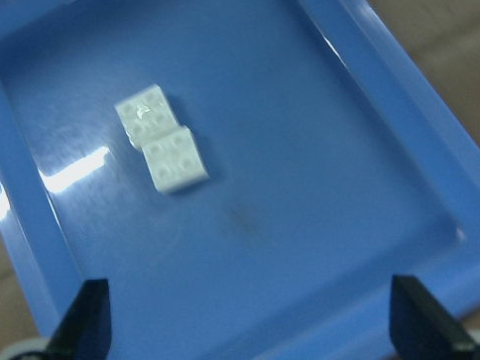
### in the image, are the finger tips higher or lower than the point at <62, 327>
higher

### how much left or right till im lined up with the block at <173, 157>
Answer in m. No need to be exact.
left: 0.04 meters

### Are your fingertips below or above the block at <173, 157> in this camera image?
below

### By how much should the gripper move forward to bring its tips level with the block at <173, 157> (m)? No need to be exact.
0.13 meters

